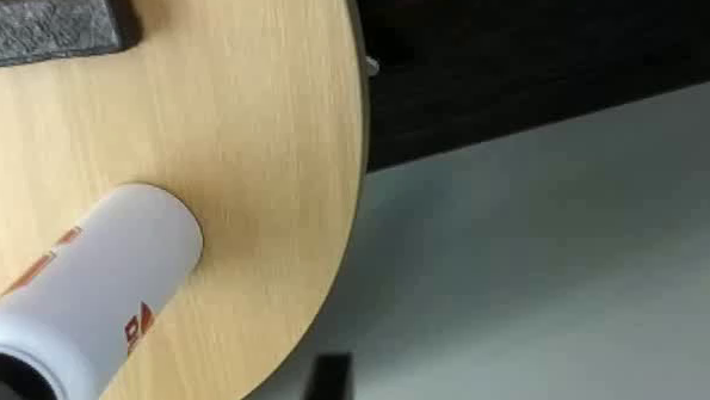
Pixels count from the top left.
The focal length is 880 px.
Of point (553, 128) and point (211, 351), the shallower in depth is point (211, 351).
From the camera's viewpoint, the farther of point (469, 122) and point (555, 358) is point (469, 122).
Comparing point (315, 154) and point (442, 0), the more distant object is point (442, 0).
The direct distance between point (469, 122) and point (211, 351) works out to 70 cm.
